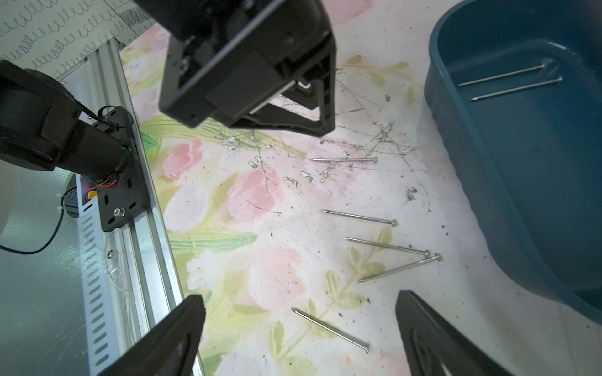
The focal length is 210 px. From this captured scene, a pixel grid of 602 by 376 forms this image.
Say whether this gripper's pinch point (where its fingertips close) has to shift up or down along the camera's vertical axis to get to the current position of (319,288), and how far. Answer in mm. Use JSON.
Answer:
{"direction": "down", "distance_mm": 46}

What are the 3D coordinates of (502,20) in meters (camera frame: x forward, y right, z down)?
(0.206, 0.200, -0.149)

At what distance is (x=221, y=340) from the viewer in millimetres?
217

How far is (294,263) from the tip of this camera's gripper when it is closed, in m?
0.13

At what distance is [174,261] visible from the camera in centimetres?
25.8

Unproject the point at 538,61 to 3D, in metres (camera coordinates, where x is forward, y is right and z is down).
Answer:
(0.219, 0.251, -0.119)

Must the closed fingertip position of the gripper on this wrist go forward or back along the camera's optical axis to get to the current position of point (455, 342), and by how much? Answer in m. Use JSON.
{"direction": "back", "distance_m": 0.032}

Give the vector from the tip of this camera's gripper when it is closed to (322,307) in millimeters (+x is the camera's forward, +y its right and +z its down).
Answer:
(108, 23, 61)

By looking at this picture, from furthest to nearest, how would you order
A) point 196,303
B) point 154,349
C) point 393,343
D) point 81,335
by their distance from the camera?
point 81,335
point 393,343
point 196,303
point 154,349

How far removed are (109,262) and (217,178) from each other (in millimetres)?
175

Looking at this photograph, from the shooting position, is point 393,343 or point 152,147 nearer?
point 393,343

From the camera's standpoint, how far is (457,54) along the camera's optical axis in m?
0.23

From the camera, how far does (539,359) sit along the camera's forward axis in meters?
0.16

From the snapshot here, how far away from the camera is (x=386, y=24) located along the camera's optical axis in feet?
0.94

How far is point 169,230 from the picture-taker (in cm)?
27.3

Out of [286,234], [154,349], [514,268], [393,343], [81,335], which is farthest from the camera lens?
[81,335]

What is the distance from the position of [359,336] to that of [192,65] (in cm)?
22.4

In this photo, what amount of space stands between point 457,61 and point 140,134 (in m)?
0.45

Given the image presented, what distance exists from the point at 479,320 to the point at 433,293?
35 millimetres

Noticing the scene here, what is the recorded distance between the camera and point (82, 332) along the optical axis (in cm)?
25.7

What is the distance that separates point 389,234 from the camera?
20.8 centimetres

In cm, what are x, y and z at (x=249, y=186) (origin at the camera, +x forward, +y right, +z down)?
(26.3, -6.0, 0.3)

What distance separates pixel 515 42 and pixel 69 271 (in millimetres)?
606

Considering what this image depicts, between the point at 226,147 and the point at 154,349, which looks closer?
the point at 154,349

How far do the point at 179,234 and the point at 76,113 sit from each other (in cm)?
19.2

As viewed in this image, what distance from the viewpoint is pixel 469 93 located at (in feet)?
0.75

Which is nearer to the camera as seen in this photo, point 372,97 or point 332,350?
point 332,350
